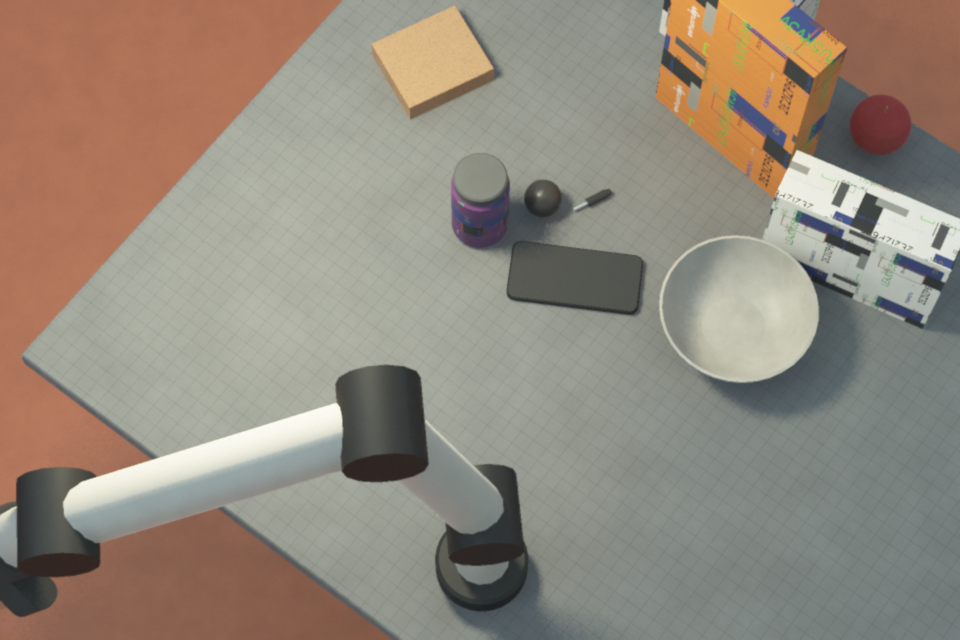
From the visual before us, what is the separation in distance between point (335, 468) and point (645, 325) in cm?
63.2

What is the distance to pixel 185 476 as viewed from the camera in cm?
191.7

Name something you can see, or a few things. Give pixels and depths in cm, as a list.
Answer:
- phone (574, 277): 244.3 cm

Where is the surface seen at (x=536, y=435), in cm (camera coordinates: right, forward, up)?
(6.1, 237.9, -12.5)

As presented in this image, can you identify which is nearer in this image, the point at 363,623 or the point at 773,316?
the point at 773,316

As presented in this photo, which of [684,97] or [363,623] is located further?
[363,623]

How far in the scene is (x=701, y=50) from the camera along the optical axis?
2.371 meters

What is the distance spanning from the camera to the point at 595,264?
2.449 meters

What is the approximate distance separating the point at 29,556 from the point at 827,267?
3.102 ft

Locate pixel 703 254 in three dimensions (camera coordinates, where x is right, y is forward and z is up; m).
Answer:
(0.247, 2.419, 0.072)

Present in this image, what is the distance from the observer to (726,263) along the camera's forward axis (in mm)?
2434

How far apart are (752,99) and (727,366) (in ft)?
0.959

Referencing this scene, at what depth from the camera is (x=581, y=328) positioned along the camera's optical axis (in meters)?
2.428

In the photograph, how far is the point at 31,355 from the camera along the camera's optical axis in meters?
2.412

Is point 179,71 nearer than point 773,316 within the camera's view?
No

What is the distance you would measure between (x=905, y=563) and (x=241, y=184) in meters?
0.849

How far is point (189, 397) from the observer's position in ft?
7.853

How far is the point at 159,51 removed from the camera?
11.478 feet
